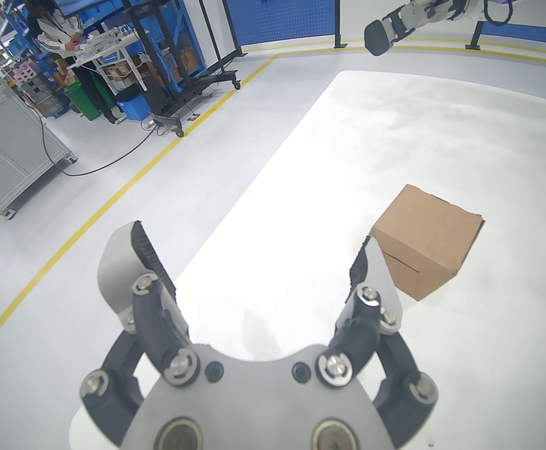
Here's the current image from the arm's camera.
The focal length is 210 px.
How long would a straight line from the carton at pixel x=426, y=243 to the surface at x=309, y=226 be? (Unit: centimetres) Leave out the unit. 15.6
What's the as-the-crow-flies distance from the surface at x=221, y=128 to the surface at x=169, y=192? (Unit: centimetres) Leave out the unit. 81.8
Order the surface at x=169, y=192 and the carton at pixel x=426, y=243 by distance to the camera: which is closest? carton at pixel x=426, y=243
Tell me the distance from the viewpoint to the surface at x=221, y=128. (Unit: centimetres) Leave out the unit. 185.8
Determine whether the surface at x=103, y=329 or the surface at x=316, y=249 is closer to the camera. surface at x=316, y=249
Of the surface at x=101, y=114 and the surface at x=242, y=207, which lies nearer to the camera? surface at x=242, y=207
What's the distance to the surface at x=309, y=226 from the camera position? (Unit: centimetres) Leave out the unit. 32.0
